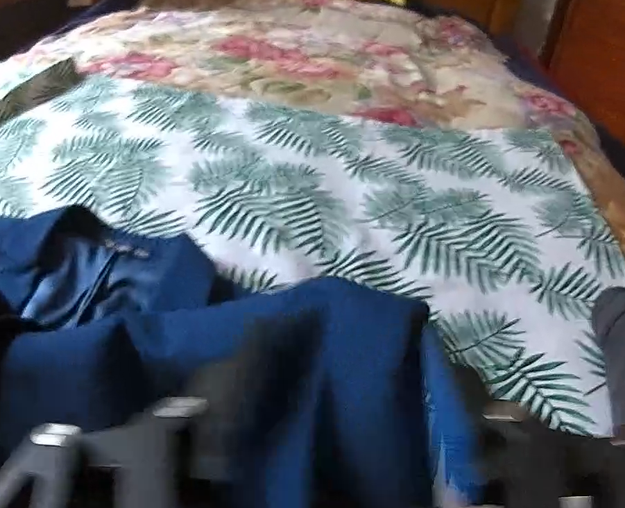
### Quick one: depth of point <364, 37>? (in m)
1.210 metres

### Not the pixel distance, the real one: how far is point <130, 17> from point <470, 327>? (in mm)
1267 millimetres

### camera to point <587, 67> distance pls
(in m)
1.007 metres

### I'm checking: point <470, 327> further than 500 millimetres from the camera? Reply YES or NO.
NO

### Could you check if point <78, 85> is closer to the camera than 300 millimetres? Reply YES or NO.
NO

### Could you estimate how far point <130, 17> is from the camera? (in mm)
1067 millimetres

